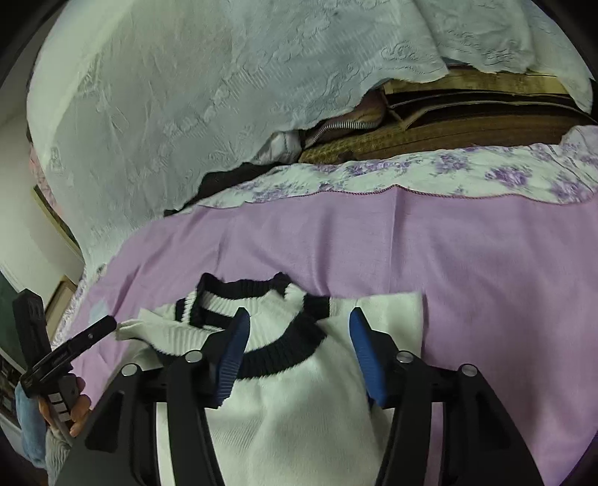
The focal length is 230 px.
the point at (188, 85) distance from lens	13.4 in
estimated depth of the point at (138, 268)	15.8 in
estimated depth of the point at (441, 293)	5.7 in
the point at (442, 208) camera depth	6.7 in
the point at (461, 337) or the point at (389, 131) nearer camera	the point at (461, 337)
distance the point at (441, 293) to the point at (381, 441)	4.5 in
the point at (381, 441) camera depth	4.1 in
